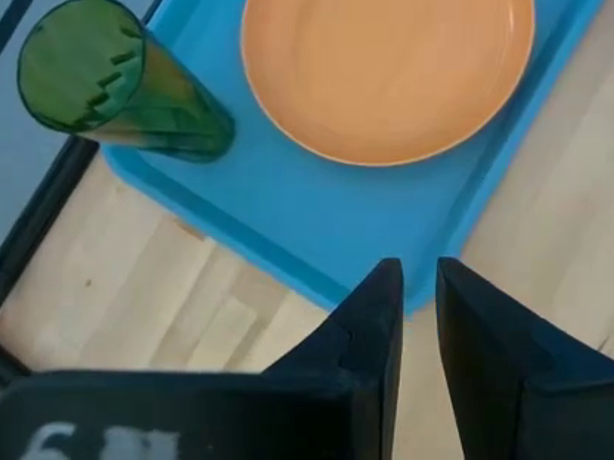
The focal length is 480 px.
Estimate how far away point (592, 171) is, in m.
0.390
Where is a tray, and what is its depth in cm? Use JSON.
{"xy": [315, 215], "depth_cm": 42.0}
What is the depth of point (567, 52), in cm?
38.8
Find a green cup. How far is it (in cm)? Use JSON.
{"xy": [108, 90], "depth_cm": 35.3}
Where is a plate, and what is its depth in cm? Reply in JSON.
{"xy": [387, 19], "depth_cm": 42.6}
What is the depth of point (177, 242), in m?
0.440
